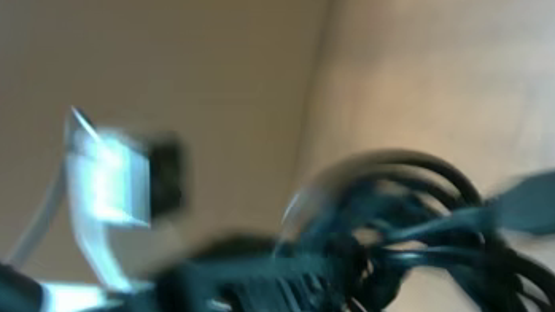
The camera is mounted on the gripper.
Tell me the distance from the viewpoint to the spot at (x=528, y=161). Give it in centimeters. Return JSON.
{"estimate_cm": 37}
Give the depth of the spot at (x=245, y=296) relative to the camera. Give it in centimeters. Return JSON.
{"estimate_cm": 21}
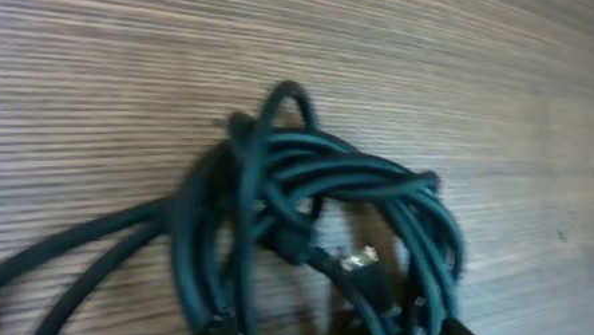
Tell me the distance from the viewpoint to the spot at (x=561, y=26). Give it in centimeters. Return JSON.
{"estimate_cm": 27}
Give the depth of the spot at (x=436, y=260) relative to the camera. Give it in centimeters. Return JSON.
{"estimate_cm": 16}
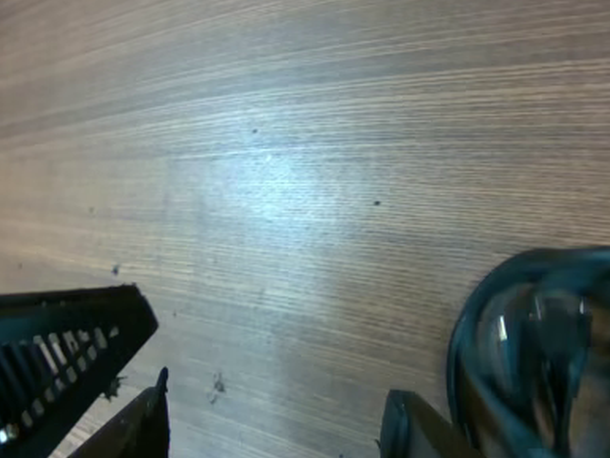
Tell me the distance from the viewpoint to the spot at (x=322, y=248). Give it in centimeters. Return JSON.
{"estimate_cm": 32}
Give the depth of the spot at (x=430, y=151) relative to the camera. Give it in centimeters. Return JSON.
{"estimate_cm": 30}
